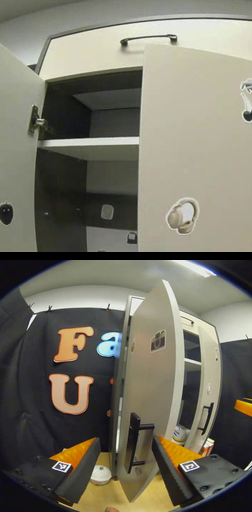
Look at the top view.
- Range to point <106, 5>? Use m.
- 1.865 meters
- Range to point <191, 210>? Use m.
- 0.289 meters
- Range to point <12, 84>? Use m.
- 0.401 meters
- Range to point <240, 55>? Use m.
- 0.405 meters
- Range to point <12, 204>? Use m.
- 0.371 meters
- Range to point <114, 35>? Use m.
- 0.504 meters
